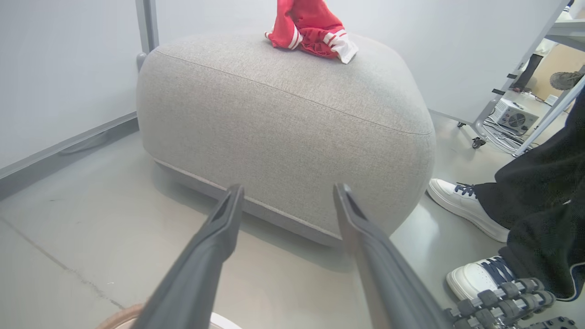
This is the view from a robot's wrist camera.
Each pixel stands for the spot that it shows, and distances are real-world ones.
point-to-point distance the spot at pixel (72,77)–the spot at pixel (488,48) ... 162 cm
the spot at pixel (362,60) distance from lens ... 44 cm
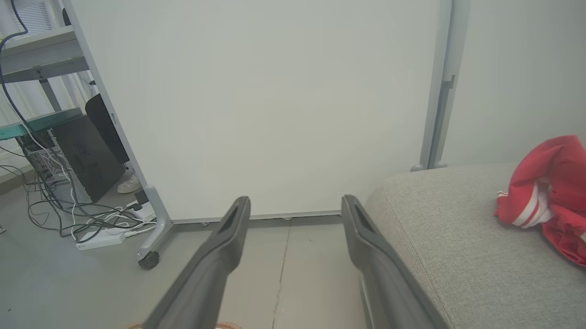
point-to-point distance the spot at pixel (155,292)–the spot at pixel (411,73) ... 97 cm
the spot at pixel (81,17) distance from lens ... 58 cm
